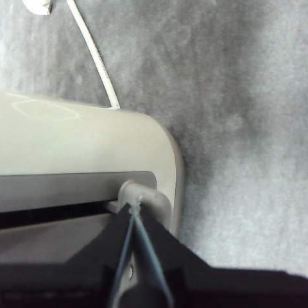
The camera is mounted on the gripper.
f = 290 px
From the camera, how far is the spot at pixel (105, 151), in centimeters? The spot at pixel (105, 151) sits about 14.7 centimeters away.
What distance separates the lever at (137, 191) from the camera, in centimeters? The lever at (137, 191) sits about 13.9 centimeters away.
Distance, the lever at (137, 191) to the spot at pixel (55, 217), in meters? 0.039 meters
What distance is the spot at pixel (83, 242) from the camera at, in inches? Maybe 5.3 inches.
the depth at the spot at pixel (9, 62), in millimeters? I'd say 446 millimeters.
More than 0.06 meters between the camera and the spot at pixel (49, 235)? Yes.
